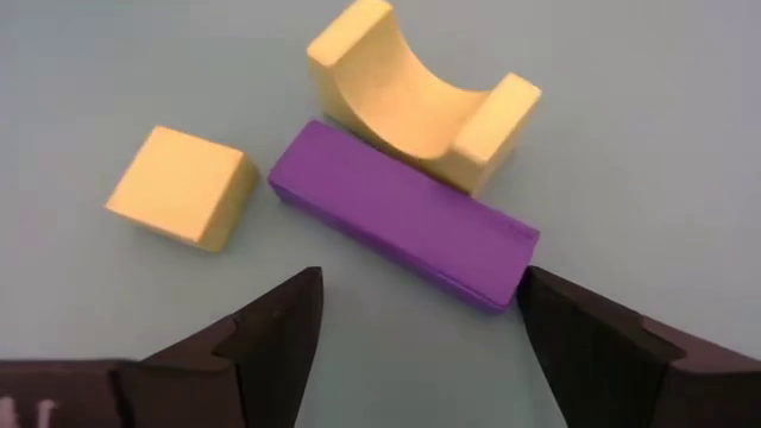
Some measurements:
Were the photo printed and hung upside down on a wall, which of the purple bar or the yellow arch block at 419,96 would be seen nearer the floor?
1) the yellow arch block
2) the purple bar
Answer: 1) the yellow arch block
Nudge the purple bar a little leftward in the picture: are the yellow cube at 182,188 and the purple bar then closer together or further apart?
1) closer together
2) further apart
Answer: 1) closer together
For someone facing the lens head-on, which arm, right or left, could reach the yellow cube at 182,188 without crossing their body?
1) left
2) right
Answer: 2) right
